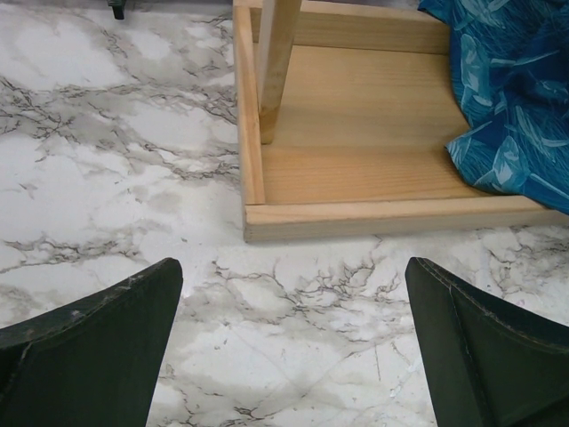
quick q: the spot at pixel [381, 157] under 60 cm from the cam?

yes

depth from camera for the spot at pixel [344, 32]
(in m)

0.416 m

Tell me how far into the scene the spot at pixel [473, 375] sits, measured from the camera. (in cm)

8.7 cm

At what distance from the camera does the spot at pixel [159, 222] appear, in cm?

34.6 cm

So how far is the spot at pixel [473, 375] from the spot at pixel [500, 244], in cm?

34.7 cm

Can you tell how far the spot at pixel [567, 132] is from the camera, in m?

0.371 m

